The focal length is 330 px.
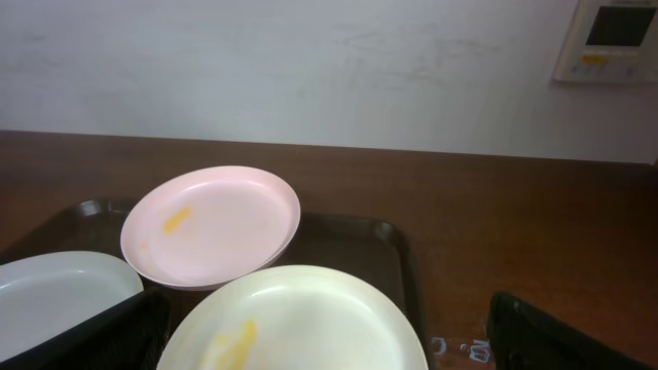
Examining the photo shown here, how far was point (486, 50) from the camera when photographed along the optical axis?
54.1cm

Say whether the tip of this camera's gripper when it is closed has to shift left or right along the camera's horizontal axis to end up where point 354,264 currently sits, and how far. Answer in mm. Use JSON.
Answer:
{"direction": "right", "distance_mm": 30}

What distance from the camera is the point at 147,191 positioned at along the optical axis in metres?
0.47

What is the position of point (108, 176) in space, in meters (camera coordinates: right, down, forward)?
(-0.331, -0.011, 0.504)

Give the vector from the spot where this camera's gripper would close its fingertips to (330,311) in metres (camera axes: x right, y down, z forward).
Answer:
(0.004, 0.077, 0.194)

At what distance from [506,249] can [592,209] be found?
0.19 meters

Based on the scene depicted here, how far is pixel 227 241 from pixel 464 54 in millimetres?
468

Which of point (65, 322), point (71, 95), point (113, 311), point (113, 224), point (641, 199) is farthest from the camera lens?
point (71, 95)

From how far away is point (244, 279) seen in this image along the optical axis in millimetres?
294

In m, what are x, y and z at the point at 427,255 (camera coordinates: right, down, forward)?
(0.112, 0.080, 0.370)

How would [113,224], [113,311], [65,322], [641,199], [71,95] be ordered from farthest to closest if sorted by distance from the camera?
[71,95]
[641,199]
[113,224]
[65,322]
[113,311]

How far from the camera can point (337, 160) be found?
57.8 cm

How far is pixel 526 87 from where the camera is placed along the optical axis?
56.7 cm

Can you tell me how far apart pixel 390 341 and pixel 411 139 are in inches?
16.77

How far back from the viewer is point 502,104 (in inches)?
22.90

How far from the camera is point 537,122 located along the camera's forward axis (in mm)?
595

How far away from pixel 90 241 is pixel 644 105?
86.1 cm

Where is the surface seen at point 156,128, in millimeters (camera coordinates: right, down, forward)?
(-317, -103, 622)

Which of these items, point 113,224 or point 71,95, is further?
point 71,95

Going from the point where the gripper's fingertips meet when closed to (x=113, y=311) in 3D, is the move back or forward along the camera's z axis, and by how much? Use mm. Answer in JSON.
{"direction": "back", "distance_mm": 19}

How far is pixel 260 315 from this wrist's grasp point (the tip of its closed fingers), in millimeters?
213

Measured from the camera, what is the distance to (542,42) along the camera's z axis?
1.748 feet

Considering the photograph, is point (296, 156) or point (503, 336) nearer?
point (503, 336)

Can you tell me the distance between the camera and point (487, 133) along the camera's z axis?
0.61 meters

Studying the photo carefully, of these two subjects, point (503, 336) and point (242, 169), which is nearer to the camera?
point (503, 336)

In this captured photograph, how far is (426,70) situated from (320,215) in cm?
32.5

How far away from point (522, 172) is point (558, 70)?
0.18 metres
